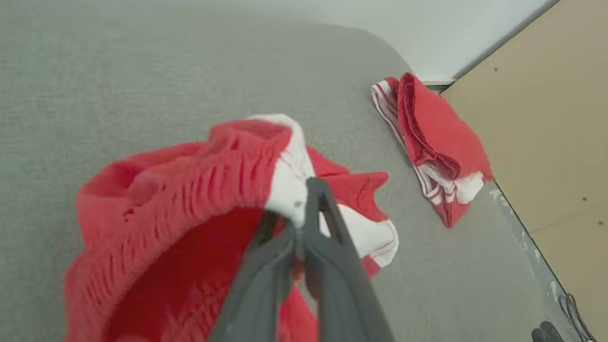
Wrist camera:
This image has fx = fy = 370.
Question: Say which is more distant from the camera: the spot at <595, 266> or the spot at <153, 134>.
Answer: the spot at <595, 266>

Question: In terms of depth, which comes first from the camera: the spot at <446, 301> or the spot at <444, 71>?
Answer: the spot at <446, 301>

Question: Which is further off, the spot at <138, 55> or the spot at <574, 271>?
Answer: the spot at <574, 271>

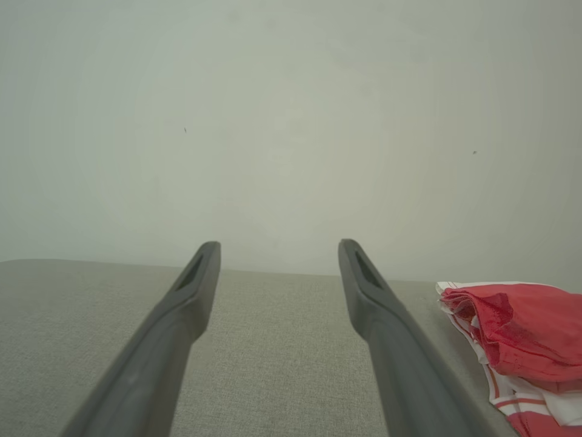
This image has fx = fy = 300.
Question: Say which is more distant from the camera: the spot at <274, 88> or the spot at <60, 359>.
Answer: the spot at <274, 88>

Question: In terms of depth, which comes first from the camera: the spot at <354, 261> or the spot at <404, 72>?
Answer: the spot at <354, 261>

Question: Which is further off, the spot at <236, 102> or the spot at <153, 241>?
Answer: the spot at <153, 241>

